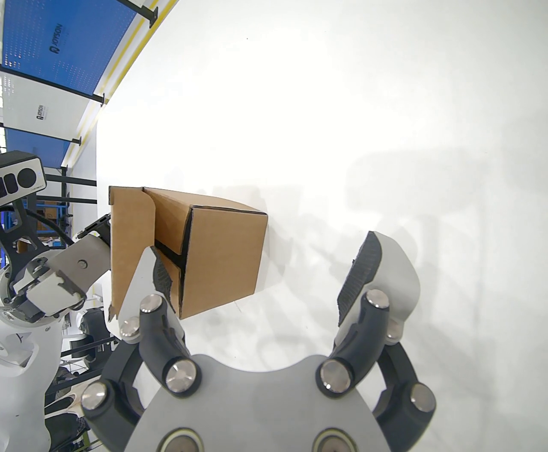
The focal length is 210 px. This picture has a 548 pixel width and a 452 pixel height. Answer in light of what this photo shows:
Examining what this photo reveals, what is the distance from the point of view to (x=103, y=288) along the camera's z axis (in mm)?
524

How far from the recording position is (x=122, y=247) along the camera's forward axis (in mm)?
136

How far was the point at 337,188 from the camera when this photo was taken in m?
0.156

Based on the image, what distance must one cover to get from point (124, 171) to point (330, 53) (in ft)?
1.436

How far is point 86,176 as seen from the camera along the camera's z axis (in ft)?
7.284

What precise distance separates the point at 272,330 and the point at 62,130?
327.8cm

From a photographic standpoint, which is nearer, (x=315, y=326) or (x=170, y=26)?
(x=315, y=326)

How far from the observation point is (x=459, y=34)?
10.6 centimetres

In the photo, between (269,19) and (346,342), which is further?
(269,19)

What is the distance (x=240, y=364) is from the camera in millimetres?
223

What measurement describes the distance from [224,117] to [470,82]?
0.215 meters

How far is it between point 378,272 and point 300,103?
154 millimetres

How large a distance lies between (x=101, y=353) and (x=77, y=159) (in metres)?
2.380

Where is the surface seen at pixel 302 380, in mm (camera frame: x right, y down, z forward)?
(8, 42, 56)

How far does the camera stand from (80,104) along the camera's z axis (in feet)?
6.258

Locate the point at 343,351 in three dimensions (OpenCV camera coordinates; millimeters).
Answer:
(24, 41, 67)

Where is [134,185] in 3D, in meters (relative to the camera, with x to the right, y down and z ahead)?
(-0.263, -0.075, 0.393)

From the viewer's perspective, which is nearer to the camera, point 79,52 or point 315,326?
point 315,326

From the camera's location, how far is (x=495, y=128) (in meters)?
0.100

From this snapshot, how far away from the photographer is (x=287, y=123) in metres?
0.183

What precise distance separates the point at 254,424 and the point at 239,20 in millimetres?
328

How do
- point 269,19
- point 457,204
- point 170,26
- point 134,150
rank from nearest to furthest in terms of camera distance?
point 457,204
point 269,19
point 170,26
point 134,150

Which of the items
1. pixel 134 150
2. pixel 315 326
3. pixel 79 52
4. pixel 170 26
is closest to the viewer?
pixel 315 326
